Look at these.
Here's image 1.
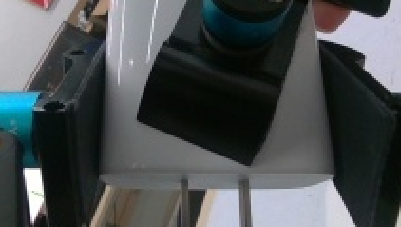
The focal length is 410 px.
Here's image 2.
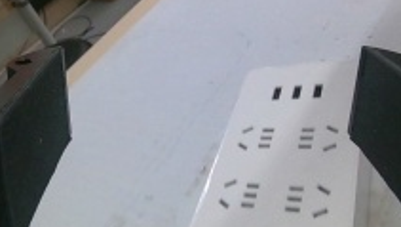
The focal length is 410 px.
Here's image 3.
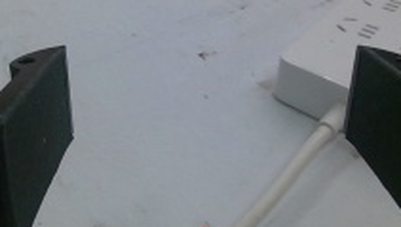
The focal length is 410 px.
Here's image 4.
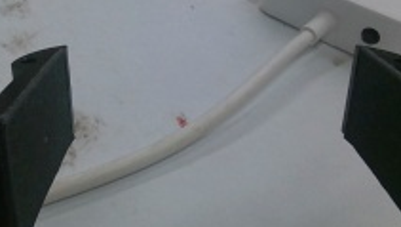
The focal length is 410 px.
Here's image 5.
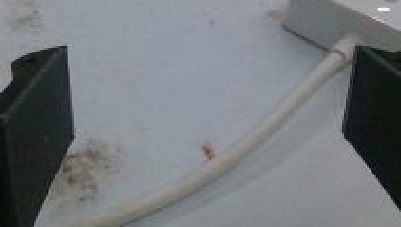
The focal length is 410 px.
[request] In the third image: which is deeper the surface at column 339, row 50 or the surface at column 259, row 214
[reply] surface at column 339, row 50
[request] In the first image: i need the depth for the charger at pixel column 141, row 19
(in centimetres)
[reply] 7.8
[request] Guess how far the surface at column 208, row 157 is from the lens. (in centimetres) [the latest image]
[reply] 17.8
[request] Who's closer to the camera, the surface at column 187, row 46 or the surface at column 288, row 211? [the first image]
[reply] surface at column 187, row 46
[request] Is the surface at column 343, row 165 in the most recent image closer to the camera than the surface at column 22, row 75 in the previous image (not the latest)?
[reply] no
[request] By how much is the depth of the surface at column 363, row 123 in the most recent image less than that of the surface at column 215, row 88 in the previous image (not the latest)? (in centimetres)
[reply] 9.6
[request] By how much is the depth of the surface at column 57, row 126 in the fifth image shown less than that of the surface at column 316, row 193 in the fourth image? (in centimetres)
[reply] 7.1
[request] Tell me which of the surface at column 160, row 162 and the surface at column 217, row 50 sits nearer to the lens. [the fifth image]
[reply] surface at column 160, row 162
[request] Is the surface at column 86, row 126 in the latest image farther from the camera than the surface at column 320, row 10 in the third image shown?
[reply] no
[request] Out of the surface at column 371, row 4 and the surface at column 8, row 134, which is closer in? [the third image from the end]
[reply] surface at column 8, row 134
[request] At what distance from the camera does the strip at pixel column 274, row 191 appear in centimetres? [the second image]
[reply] 23.6
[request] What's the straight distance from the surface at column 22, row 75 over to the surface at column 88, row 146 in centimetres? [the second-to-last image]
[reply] 9.3
